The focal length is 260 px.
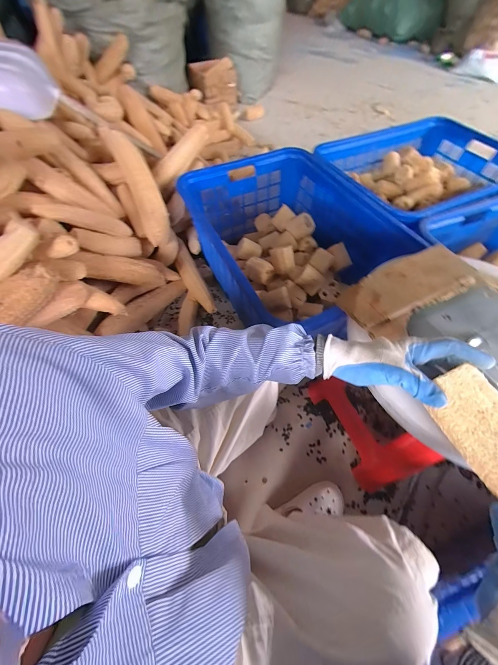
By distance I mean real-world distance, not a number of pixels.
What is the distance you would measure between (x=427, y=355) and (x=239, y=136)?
87.27 inches

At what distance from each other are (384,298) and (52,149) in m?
1.168

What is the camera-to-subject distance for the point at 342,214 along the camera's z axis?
112.8 centimetres

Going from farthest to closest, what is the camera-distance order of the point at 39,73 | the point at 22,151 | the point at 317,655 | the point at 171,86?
the point at 171,86 → the point at 39,73 → the point at 22,151 → the point at 317,655

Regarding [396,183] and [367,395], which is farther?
[396,183]

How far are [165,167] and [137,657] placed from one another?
1265mm

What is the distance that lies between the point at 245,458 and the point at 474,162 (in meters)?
1.741

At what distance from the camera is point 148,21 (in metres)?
1.766

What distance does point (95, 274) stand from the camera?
0.867 meters

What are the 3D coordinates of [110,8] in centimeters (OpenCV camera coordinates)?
(-94.2, -221.1, 179.5)

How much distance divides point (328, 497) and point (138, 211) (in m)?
1.109

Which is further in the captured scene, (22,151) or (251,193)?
(251,193)

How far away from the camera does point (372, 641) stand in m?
0.276

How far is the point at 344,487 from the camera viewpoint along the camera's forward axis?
0.806 meters

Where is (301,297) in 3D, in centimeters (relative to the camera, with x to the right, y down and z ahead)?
(19.5, -13.0, 98.3)

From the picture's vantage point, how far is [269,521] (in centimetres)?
46.9

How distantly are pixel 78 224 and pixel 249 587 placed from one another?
1020 millimetres

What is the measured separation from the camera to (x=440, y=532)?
0.745 metres

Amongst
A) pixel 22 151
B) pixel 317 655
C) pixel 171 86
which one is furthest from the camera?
pixel 171 86

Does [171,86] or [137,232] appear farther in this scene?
[171,86]

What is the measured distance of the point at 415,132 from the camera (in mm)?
1326

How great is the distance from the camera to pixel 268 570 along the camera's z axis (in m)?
0.375

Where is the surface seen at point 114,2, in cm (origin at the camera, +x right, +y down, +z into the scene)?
(-90.3, -222.1, 177.0)
